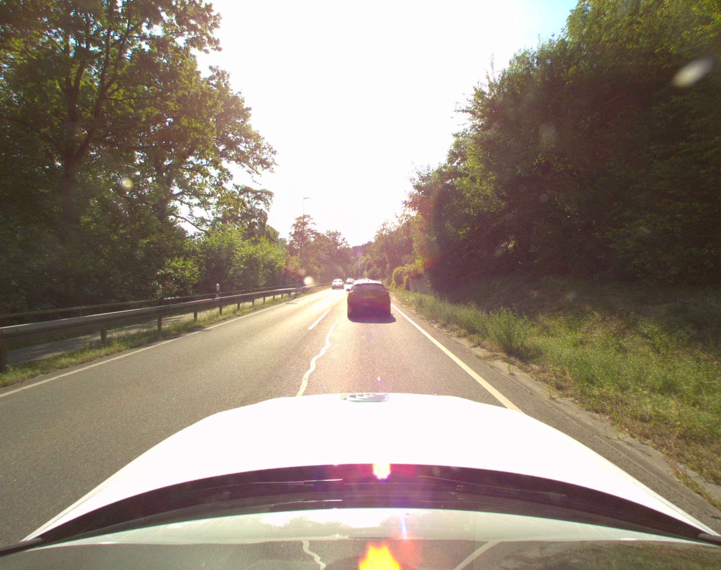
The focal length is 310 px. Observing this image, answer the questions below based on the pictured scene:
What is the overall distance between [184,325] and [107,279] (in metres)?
4.91

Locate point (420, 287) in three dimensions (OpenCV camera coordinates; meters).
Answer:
(5.11, 0.15, 26.36)

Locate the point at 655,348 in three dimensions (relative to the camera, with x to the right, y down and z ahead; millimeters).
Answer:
(4528, 959, 4804)

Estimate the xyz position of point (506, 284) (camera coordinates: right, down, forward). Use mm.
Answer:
(5887, -49, 12480)

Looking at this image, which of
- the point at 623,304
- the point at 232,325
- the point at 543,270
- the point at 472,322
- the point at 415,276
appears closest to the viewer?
the point at 623,304

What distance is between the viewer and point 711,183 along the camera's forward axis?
5.46m

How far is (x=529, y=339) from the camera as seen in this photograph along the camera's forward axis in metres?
6.53

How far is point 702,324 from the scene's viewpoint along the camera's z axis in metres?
4.80

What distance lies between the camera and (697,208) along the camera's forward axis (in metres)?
5.65

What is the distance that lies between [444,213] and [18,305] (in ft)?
54.6

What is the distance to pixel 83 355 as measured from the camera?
242 inches

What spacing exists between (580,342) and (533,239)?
614 cm

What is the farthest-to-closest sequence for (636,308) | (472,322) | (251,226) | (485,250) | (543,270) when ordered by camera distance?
(251,226), (485,250), (543,270), (472,322), (636,308)

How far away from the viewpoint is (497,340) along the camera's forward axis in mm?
6475

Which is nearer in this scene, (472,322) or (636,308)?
(636,308)

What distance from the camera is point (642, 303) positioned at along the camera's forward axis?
6290mm

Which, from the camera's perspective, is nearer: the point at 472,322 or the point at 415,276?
the point at 472,322

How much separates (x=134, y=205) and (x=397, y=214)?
50.1 metres

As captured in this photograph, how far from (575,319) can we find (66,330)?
35.1 feet

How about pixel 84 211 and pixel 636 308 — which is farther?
pixel 84 211

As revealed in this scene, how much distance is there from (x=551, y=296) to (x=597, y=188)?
3.08 m

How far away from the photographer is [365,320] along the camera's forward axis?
11.3 metres

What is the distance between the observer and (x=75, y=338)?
885 cm
